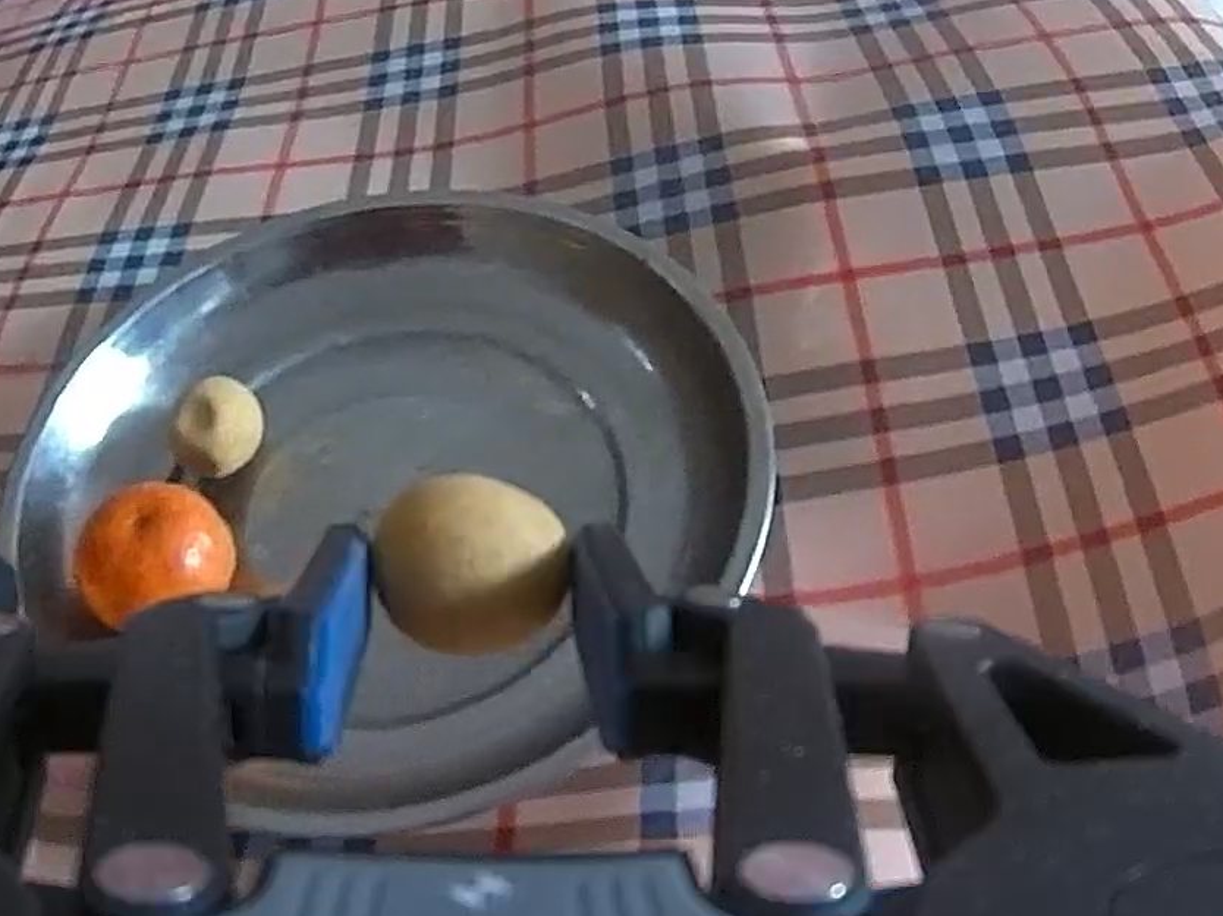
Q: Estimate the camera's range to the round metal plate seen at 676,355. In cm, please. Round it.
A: 31 cm.
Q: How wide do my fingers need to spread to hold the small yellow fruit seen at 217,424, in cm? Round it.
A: It measures about 3 cm.
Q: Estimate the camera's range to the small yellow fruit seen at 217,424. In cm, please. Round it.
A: The small yellow fruit seen at 217,424 sits about 31 cm away.
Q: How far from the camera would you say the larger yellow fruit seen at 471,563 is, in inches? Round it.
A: About 5 in.
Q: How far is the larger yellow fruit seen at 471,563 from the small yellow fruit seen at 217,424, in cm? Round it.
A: Roughly 19 cm in a straight line.
